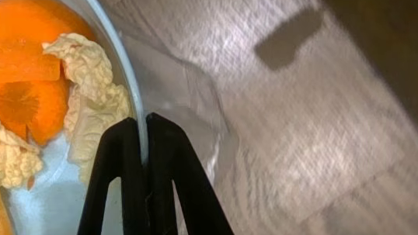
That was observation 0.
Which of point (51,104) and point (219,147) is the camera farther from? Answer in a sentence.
It's point (219,147).

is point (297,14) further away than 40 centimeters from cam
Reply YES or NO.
YES

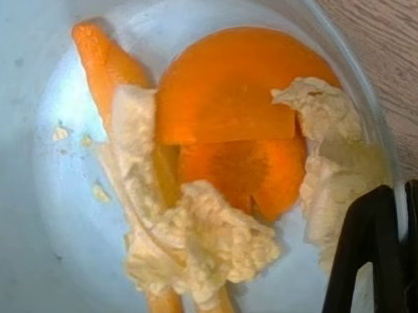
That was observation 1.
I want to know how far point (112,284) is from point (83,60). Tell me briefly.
Looks like 5.8 centimeters.

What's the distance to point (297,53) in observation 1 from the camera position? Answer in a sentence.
It's 14.8 centimeters away.

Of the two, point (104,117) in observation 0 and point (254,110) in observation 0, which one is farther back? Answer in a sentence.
It would be point (254,110) in observation 0.

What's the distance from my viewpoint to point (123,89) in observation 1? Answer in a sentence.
The camera is 15.7 centimeters from point (123,89) in observation 1.

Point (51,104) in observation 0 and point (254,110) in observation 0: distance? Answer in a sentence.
My estimate is 44.0 centimeters.

